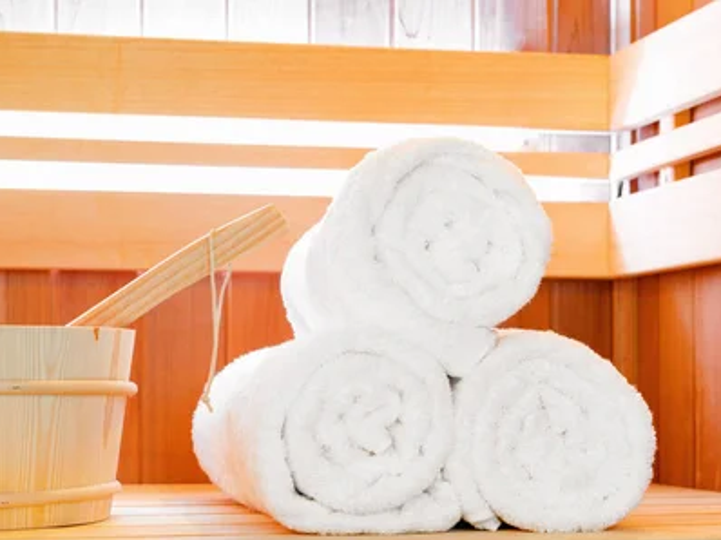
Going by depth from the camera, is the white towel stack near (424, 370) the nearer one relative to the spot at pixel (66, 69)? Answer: yes
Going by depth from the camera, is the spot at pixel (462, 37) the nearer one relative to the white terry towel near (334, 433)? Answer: no
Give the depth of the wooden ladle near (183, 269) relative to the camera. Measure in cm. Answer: Maybe 158 centimeters.
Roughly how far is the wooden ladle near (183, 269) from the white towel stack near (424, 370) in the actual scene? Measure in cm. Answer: About 23 centimeters apart.
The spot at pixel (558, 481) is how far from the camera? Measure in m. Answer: About 1.47 meters from the camera.
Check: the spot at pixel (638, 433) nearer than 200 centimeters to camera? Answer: yes
